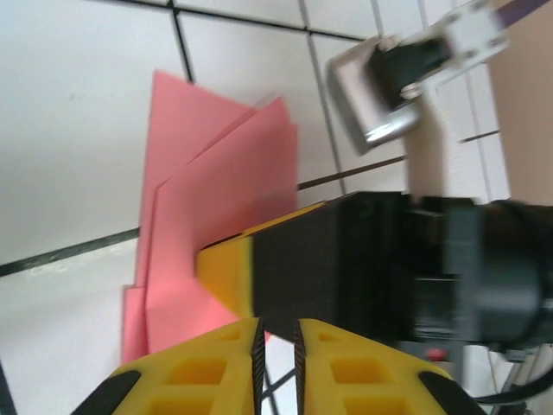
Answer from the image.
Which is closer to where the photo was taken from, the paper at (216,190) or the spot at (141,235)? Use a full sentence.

In this photo, of the paper at (216,190) and the spot at (141,235), the one closer to the camera is the spot at (141,235).

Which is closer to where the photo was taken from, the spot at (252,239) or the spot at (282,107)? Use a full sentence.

In this photo, of the spot at (252,239) and the spot at (282,107), the one closer to the camera is the spot at (252,239).

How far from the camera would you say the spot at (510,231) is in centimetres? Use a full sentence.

From the viewpoint of this photo, the spot at (510,231) is 12.7 cm away.

